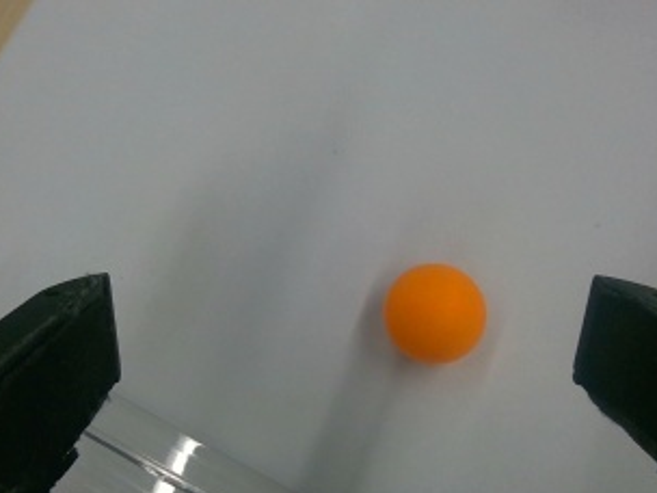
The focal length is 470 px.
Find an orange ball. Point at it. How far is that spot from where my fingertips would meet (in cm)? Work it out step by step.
Where the fingertips would meet: pixel (344, 290), depth ≈ 11.4 cm
Orange ball: pixel (437, 303), depth ≈ 17.9 cm
Forward = object depth − fingertip depth = 17.9 − 11.4 = 6.5 cm
Right of the fingertips ≈ 4.1 cm
Down from the fingertips ≈ 0.9 cm
Straight-line distance = √(forward² + right² + down²) = √(6.5² + 4.1² + 0.9²) = 7.7 cm
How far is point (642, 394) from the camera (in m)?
0.068
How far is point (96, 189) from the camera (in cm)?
26.5
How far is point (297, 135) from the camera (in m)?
0.250
